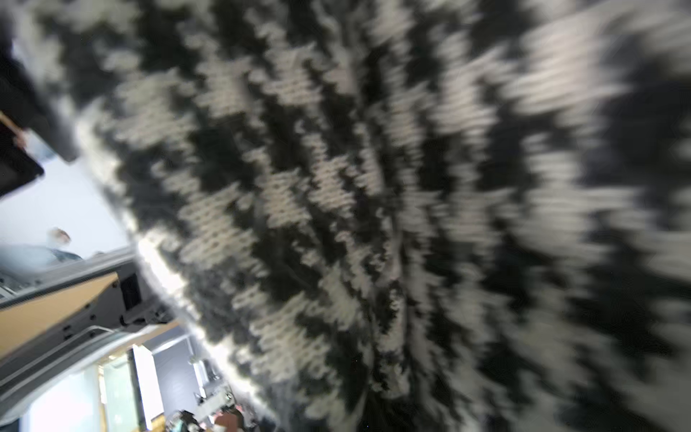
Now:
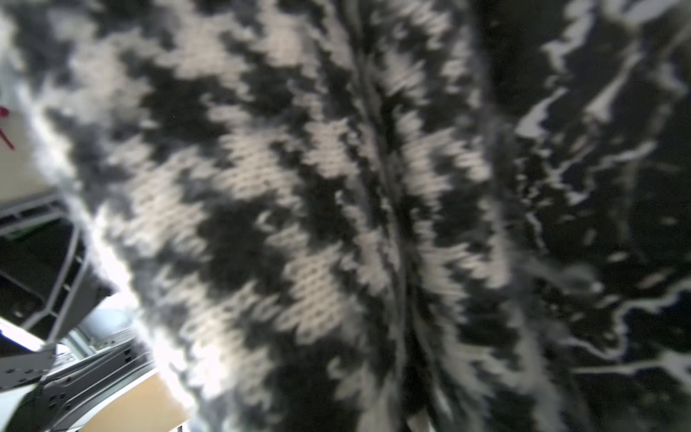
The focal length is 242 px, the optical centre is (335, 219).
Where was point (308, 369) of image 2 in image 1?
moved
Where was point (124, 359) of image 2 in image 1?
[57, 343]
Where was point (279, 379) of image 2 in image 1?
moved
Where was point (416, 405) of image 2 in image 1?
on the gripper
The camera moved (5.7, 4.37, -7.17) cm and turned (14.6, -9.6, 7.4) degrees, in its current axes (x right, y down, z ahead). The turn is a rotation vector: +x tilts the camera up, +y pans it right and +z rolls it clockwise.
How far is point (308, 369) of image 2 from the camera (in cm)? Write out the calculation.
In image 1: it moved, so can't triangulate
Estimated depth ≈ 4.7 cm
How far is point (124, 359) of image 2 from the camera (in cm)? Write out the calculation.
In image 1: (57, 343)
Lens distortion: small, but non-square pixels can throw off triangulation
Estimated depth ≈ 32.4 cm
